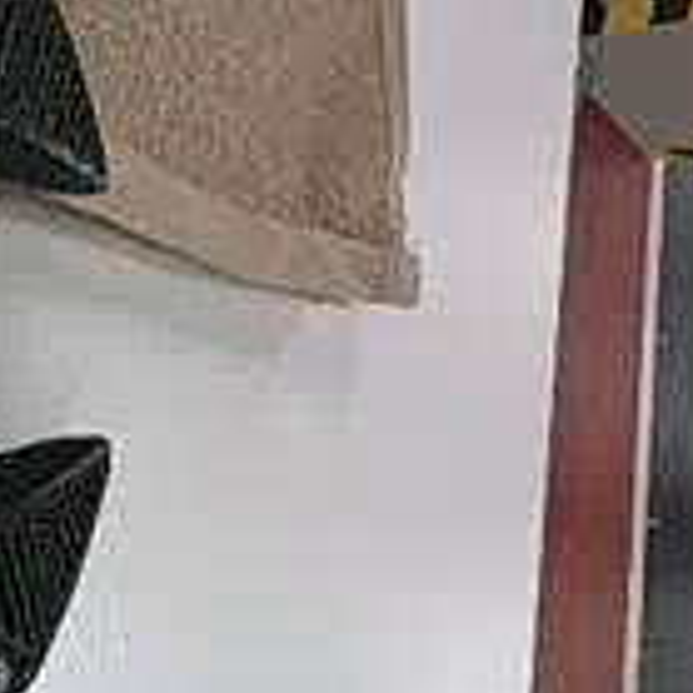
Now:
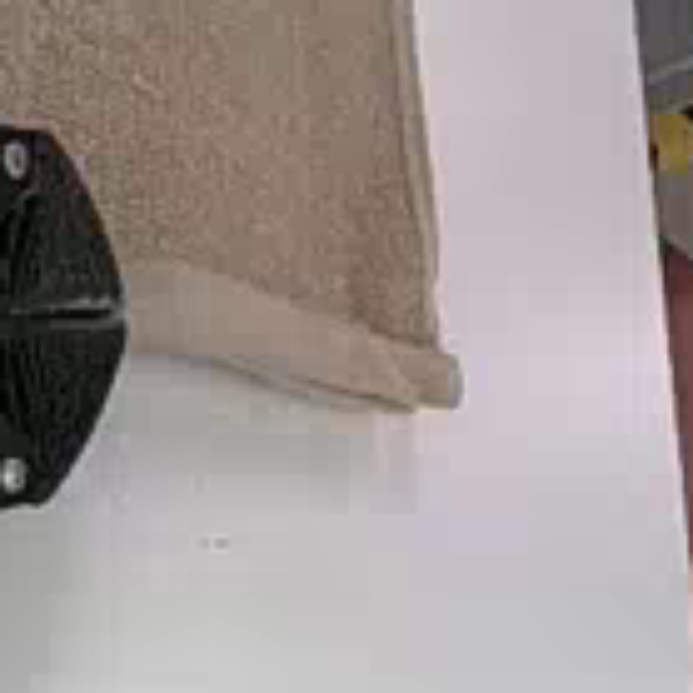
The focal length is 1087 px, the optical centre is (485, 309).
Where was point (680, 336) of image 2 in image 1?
[598, 206]
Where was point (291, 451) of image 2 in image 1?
[93, 321]
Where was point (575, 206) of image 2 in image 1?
[491, 71]
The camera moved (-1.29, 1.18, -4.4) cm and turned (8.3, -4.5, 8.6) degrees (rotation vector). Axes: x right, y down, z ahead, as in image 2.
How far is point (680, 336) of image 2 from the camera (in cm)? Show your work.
Same point in image 1: (598, 206)
Lens distortion: small
With the camera's turn undone = (598, 206) rotated by (-8.3, 4.5, -8.6) degrees = (679, 341)
Shift in y = 341 − 336 = 5 px, too small to triangulate
Estimated depth ≈ 284.3 cm
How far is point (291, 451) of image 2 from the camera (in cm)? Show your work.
Same point in image 1: (93, 321)
Lens distortion: small
With the camera's turn undone = (93, 321) rotated by (-8.3, 4.5, -8.6) degrees = (199, 529)
Shift in x = 199 − 291 = -92 px
Pixels from centre = 199 − 485 = -286 px
Depth = (focal length × move right − pixels from centre × move ahead) / shift = (1087 × (-1.29) − (-286) × (-4.4)) / (-92) = (-1402.23 − 1258.4) / (-92) = -2660.63 / (-92) = 28.9 cm
